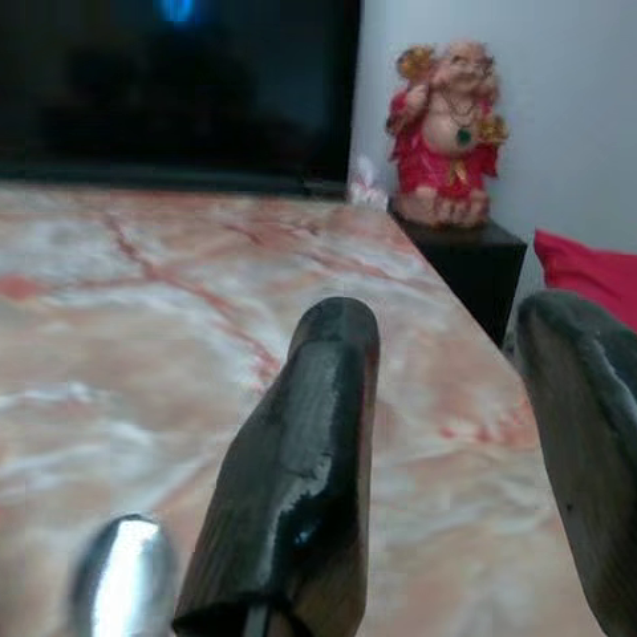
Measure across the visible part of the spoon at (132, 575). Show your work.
Actual size ~ 3.6 cm
Edge pixels: (76, 575), (174, 575)
Size in pixels = 174 - 76 = 98 px
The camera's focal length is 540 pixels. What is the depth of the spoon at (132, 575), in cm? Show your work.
Distance from the camera = focal length * actual size / size in pixels = 540 * 3.6 / 98 = 19.8 cm
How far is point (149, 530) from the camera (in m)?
0.222
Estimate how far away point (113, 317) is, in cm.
43.1
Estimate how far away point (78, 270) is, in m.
0.514
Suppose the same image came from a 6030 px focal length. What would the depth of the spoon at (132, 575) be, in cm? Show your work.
Distance from the camera = focal length * actual size / size in pixels = 6030 * 3.6 / 98 = 221.5 cm
